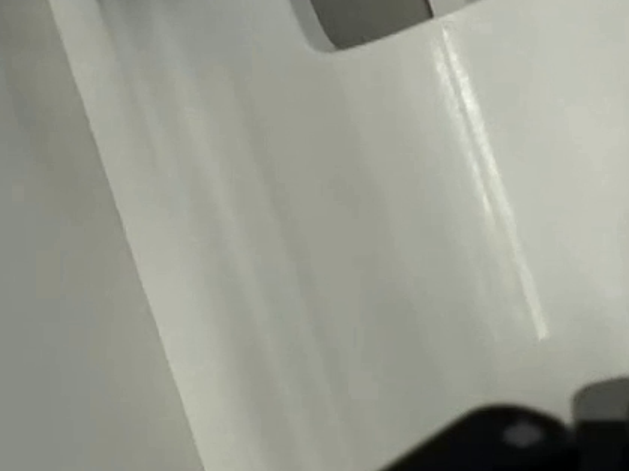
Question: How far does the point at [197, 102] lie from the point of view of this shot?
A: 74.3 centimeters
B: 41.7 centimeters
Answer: B

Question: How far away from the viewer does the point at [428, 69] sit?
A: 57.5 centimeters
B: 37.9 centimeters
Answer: B

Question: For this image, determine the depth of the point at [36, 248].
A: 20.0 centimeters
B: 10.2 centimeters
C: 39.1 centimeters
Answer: C

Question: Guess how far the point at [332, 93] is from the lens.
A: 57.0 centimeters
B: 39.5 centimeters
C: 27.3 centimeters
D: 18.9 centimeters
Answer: B

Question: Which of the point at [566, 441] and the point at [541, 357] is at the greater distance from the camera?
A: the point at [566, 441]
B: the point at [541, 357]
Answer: B

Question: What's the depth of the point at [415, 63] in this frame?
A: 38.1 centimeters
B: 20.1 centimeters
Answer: A

